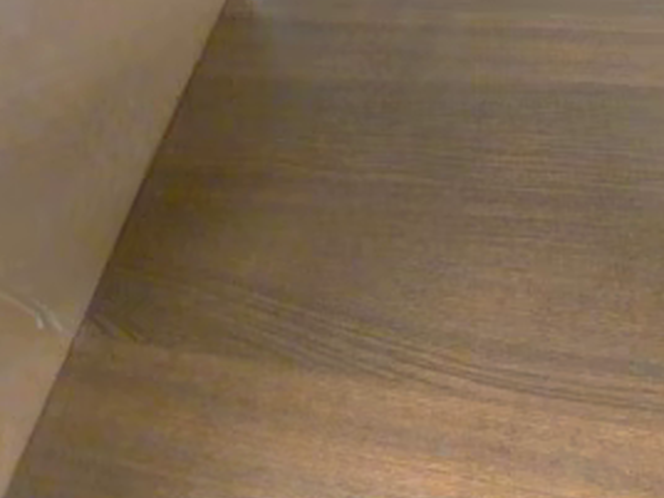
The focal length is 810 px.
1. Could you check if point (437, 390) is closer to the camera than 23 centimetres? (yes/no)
no
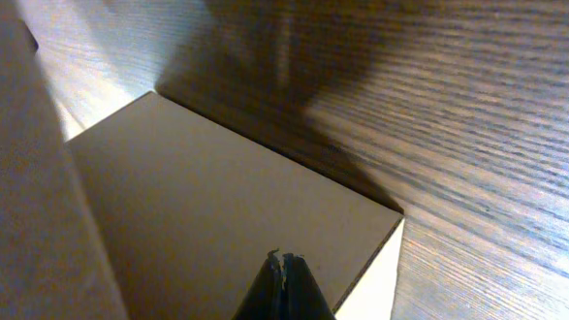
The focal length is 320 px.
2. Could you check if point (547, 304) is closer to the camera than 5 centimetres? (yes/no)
no
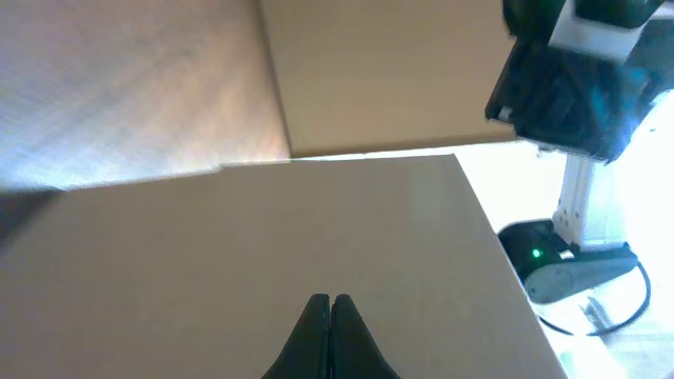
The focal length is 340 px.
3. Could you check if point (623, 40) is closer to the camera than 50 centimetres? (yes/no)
yes
